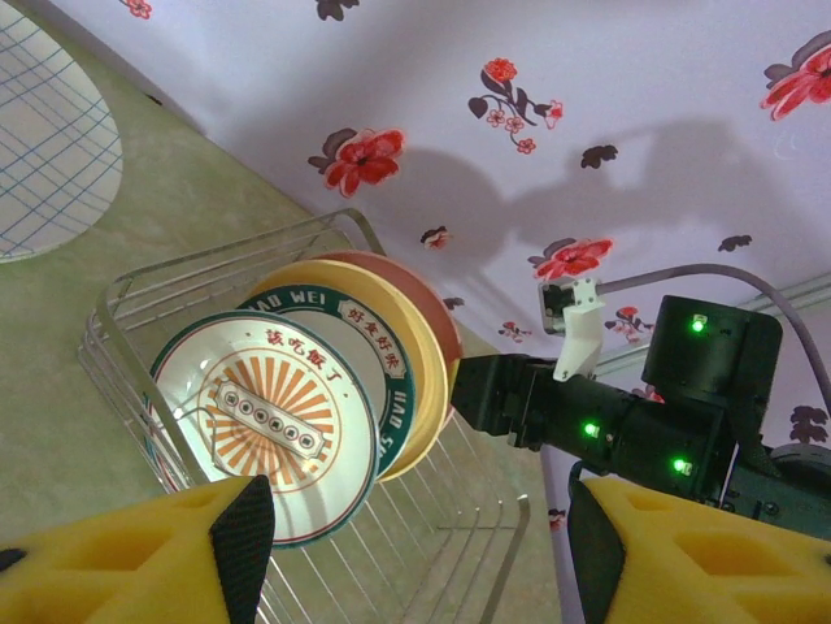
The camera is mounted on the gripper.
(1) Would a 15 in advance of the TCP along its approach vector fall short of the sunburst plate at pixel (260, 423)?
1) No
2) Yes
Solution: 1
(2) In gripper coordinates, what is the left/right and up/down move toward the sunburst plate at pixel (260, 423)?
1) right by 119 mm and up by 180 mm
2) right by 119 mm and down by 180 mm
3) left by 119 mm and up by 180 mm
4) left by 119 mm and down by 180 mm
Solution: 4
